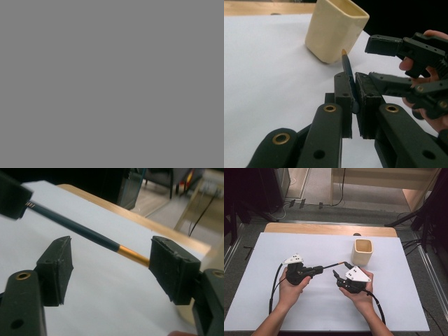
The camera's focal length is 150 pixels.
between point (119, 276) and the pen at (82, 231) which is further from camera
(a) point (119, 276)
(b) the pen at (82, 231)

a

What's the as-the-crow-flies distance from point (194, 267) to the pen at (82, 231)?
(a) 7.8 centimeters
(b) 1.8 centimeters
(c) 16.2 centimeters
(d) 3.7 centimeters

a

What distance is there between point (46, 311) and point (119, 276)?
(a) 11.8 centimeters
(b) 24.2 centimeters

a

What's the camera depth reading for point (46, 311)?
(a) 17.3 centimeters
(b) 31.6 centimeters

a

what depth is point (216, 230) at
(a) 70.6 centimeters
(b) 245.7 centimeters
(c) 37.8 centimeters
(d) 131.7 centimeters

d

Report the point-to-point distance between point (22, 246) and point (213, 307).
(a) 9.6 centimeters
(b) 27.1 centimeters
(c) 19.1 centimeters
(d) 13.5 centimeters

b

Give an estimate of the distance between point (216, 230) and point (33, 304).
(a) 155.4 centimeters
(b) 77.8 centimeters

a

